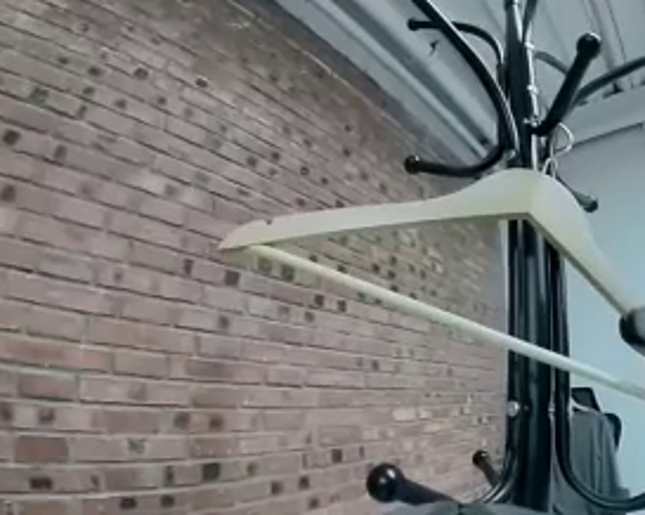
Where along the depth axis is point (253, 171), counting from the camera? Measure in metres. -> 1.1
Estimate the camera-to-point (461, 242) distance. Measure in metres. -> 1.8
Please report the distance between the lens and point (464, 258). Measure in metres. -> 1.7
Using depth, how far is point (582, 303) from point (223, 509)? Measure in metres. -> 1.9
